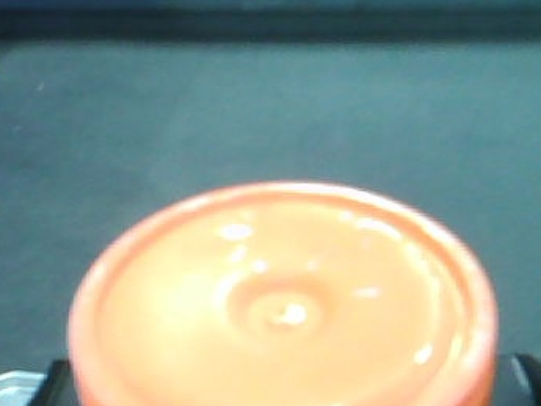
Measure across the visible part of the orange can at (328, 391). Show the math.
Real span ~ 4.1 cm
Edges: (79, 391), (490, 391)
Span in the image = 490 - 79 = 411 px
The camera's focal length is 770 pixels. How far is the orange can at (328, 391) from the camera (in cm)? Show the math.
Distance from the camera = focal length * real span / span in the image = 770 * 4.1 / 411 = 7.7 cm
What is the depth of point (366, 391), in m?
0.076
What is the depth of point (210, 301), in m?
0.086
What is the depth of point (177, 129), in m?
0.821
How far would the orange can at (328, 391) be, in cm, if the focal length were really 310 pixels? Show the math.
Distance from the camera = focal length * real span / span in the image = 310 * 4.1 / 411 = 3.1 cm
